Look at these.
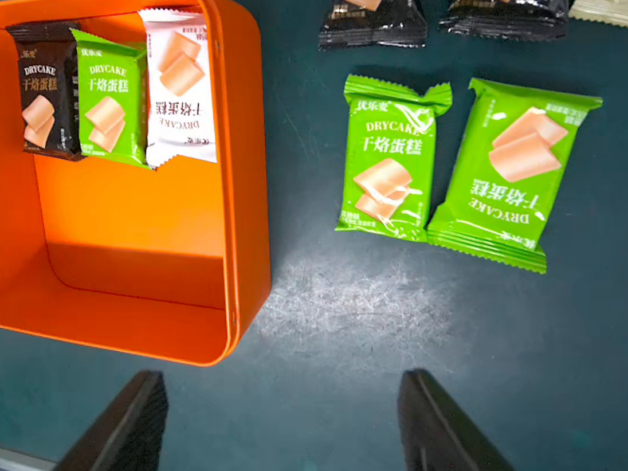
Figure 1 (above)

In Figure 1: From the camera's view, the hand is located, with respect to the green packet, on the left.
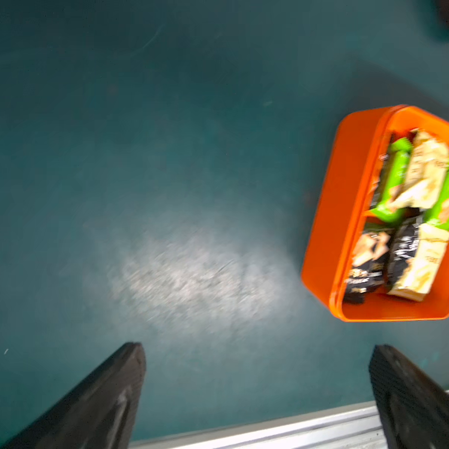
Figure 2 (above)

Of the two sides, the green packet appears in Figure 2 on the right.
